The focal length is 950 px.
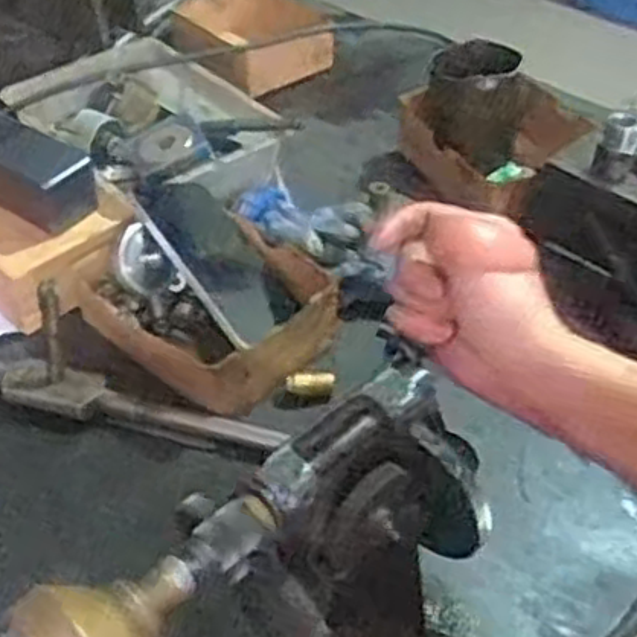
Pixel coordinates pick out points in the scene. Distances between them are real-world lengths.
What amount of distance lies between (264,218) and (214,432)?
198 mm

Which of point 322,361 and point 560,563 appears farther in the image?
point 322,361

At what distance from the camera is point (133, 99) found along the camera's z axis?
90.9 centimetres

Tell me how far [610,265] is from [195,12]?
0.62 m

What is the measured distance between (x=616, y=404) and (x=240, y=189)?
0.40 m

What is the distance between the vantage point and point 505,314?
482 millimetres

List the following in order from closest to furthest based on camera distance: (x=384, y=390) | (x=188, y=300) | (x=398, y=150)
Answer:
(x=384, y=390), (x=188, y=300), (x=398, y=150)

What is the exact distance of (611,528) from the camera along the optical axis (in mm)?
619

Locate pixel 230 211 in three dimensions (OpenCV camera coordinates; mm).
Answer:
(-72, -88, 771)

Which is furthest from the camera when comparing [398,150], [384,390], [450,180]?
[398,150]

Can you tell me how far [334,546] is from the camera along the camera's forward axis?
0.45 meters

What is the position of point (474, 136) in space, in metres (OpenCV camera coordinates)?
(0.143, -0.170, 0.897)

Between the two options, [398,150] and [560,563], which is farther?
[398,150]

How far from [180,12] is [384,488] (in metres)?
0.82

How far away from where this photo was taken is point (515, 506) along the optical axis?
2.054ft

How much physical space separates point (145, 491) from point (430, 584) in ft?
0.61

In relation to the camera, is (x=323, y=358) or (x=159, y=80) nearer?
(x=323, y=358)

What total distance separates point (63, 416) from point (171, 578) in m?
0.30

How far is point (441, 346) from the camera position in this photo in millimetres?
510

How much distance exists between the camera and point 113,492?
2.068 feet

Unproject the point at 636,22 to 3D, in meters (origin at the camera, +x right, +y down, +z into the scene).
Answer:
(0.845, -0.800, 2.627)

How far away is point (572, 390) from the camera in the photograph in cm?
48.2

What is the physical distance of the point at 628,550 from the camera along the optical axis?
1.995 ft
